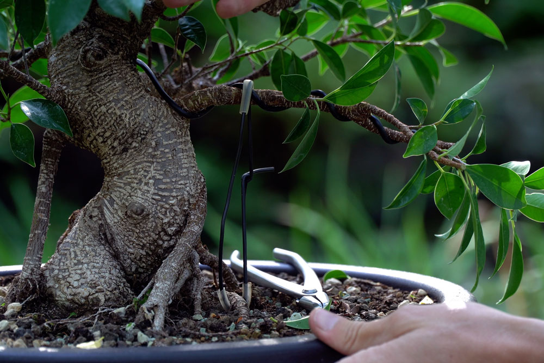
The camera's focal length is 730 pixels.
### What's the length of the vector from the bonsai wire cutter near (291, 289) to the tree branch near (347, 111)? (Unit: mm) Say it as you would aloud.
one hundred sixty-four millimetres

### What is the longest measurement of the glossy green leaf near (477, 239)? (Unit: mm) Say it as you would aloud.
seventy-one millimetres

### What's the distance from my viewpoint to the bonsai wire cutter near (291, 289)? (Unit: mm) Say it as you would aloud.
six hundred forty-seven millimetres

